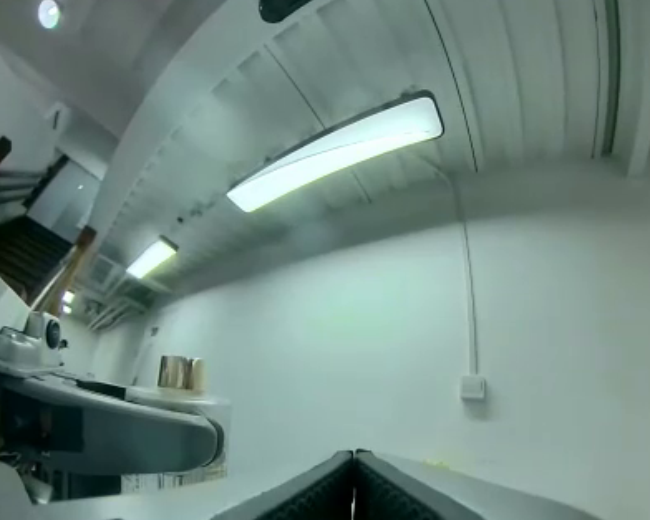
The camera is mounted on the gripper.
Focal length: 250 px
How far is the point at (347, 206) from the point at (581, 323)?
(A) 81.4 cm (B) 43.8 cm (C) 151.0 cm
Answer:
C
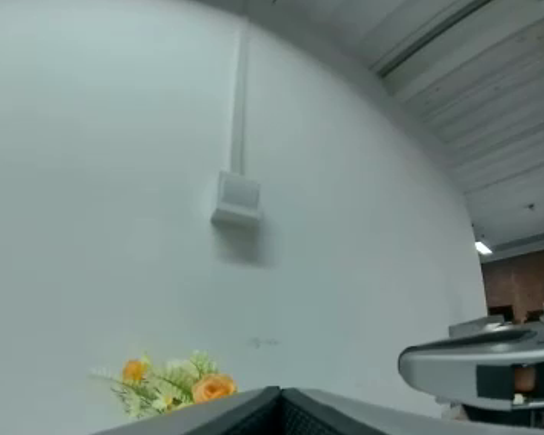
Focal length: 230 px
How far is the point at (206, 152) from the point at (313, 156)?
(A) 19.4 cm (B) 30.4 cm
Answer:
B
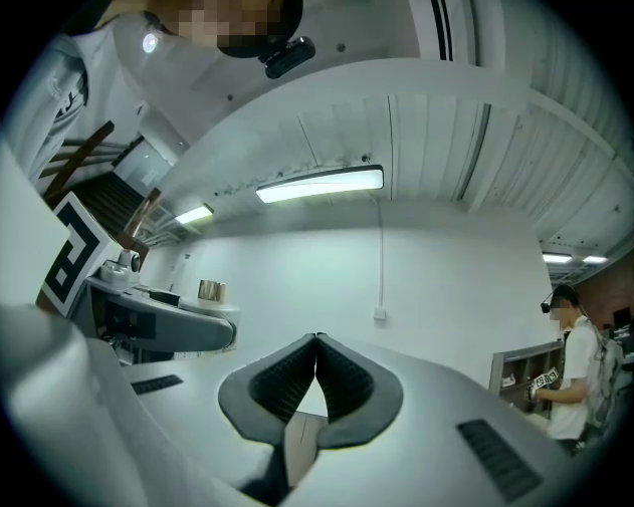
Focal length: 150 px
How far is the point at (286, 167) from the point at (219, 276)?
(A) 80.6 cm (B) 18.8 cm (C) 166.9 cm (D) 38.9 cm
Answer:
C
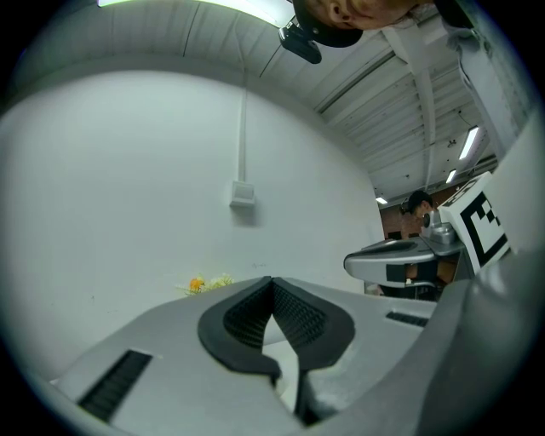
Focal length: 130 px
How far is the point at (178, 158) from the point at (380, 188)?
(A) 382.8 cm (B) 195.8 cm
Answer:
A
